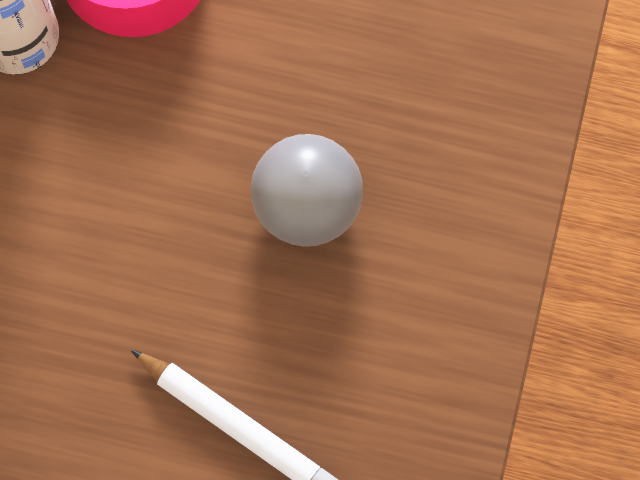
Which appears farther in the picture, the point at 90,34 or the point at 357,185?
the point at 90,34

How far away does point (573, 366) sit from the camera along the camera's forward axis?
2092 mm

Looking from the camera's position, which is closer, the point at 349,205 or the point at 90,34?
the point at 349,205

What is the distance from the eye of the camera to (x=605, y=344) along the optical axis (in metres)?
2.098

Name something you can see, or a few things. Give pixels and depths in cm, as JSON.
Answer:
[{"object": "ball", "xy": [306, 190], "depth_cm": 111.9}]

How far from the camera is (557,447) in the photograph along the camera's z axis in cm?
207.0

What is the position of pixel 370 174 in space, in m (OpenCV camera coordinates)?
(0.031, -0.040, 1.189)

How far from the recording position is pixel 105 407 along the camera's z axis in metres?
1.153

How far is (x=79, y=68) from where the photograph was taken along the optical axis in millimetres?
1208

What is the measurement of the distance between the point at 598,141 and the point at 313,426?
1.079 meters

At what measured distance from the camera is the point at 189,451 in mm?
1146

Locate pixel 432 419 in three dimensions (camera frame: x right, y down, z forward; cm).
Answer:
(6.7, 10.6, 115.0)

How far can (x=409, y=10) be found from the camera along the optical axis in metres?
1.217

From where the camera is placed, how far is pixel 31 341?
116.4cm

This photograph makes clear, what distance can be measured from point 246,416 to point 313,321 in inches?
2.85

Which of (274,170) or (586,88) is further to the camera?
(586,88)

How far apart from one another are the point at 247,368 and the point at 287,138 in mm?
139

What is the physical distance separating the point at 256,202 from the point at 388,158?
0.328 ft
